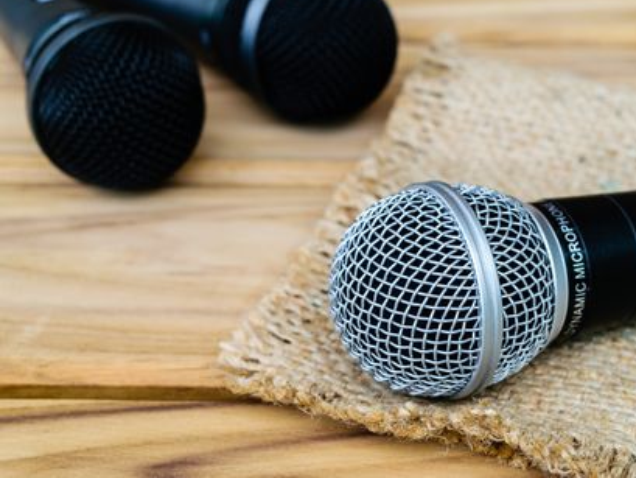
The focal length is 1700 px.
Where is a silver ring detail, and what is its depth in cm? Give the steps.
Location: (481, 282)
Opposite edges: (450, 186), (492, 380)
Apparent span = √((492 - 450)² + (380 - 186)²) = 198 px
Actual span ≈ 4.7 cm
Depth = focal length × actual span / apparent span = 1700 × 4.7 / 198 = 40.4 cm
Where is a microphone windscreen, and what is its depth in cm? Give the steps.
Location: (440, 290)
Opposite edges: (331, 305), (552, 273)
Apparent span = √((552 - 331)² + (305 - 273)²) = 223 px
Actual span ≈ 5.4 cm
Depth = focal length × actual span / apparent span = 1700 × 5.4 / 223 = 41.2 cm
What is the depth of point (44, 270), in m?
0.484
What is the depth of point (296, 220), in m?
0.513
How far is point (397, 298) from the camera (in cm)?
40.4
